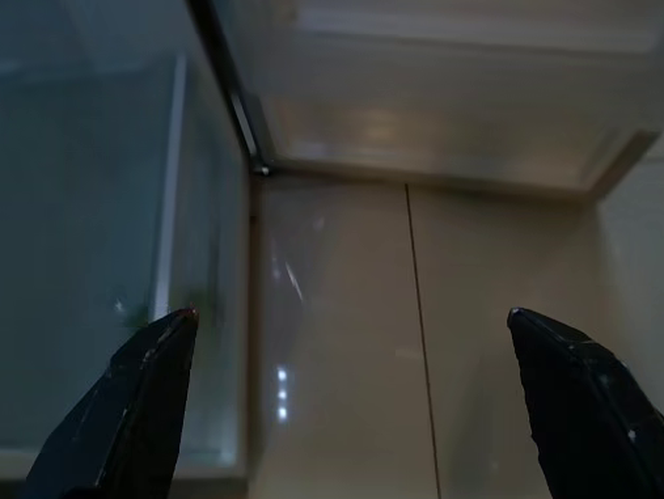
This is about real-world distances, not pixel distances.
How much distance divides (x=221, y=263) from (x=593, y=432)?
0.65 meters

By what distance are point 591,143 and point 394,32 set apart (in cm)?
33.7

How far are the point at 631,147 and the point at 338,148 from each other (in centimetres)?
39.3

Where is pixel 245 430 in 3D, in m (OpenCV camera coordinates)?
(-0.114, 0.240, 0.684)

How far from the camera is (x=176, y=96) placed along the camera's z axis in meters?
0.56

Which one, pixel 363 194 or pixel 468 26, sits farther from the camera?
pixel 363 194

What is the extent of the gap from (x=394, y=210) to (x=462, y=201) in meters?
0.11

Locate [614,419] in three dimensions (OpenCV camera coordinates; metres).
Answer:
(0.040, 0.024, 0.074)

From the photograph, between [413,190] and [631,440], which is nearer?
[631,440]

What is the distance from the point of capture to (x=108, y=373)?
8.1 centimetres

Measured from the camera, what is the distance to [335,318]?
0.80m

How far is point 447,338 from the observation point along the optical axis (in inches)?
30.60

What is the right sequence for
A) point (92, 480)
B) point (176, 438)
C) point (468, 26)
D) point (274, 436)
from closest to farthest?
point (92, 480), point (176, 438), point (468, 26), point (274, 436)

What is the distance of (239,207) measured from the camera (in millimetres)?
778

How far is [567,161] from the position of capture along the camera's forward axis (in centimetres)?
75.8

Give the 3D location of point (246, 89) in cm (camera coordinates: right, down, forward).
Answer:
(-8.7, -16.3, 53.8)

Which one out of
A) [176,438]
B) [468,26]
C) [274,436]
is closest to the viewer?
[176,438]

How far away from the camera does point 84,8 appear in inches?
21.60

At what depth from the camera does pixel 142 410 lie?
0.08 meters

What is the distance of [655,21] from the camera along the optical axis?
47.8 centimetres

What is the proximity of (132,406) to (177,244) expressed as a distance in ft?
1.51

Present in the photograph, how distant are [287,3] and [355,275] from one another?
413 millimetres
